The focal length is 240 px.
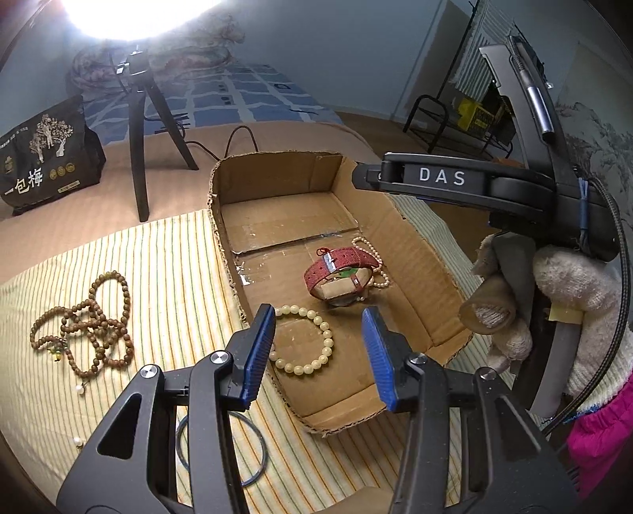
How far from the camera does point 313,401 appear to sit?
0.16 metres

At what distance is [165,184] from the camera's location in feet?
0.94

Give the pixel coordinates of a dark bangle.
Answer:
(253,451)

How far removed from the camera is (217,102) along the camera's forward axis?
54.6cm

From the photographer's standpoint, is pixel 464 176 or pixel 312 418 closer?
pixel 464 176

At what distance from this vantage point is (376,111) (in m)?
1.74

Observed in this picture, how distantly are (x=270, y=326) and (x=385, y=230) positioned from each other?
19.5 centimetres

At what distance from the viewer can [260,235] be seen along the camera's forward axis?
25.3 centimetres

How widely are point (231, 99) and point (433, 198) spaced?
2.286 feet

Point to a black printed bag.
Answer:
[43, 157]

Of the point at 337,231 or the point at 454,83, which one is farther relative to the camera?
the point at 454,83

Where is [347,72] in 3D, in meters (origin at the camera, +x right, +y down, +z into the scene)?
(0.216, -1.257, 1.386)

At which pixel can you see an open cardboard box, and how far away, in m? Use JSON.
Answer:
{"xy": [423, 253], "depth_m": 0.226}

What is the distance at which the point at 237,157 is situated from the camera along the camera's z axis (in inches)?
9.46

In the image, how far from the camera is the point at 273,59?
3.754 feet

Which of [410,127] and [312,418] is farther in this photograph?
[410,127]

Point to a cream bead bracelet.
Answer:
(327, 344)

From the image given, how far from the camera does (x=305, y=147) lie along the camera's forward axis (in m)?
0.42

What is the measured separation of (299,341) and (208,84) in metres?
0.89

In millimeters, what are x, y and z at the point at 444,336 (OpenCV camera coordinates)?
(124, 84, 204)

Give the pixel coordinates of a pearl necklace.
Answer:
(374, 253)

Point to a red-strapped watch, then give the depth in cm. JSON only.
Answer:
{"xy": [340, 262], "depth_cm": 18.7}

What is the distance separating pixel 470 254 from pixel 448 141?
5.123 feet
